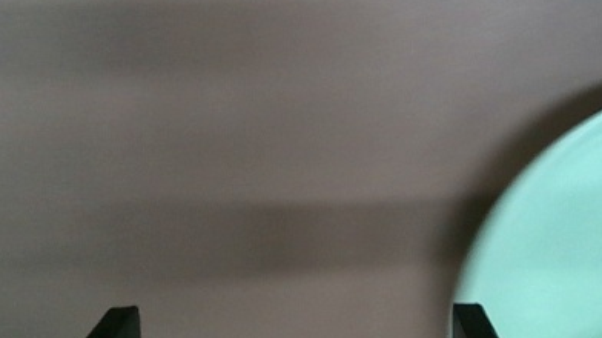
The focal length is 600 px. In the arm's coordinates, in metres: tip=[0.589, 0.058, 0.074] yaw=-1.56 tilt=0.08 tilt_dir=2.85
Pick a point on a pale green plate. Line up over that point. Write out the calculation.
Pale green plate: pixel (579, 261)
Spot straight below the gripper: (311, 215)
Error right in the picture ≈ 0.109 m
Error up in the picture ≈ -0.021 m
Picture right, in the arm's axes = (cos(yaw), sin(yaw)) = (cos(-1.56), sin(-1.56)) = (0.011, -1.000)
Picture up, in the arm's axes = (-sin(yaw), cos(yaw)) = (1.000, 0.011)
Move = error right × picture right + error up × picture up = 0.109 × (0.011, -1.000) + (-0.021) × (1.000, 0.011) = (-0.020, -0.109) m
New position = tip + move = (0.589, 0.058) + (-0.020, -0.109) = (0.569, -0.051) m
Distance to move = √((-0.020)² + (-0.109)²) = 0.111 m
Already lined up (within 0.02 m)? 0.111 ≥ 0.02, so no
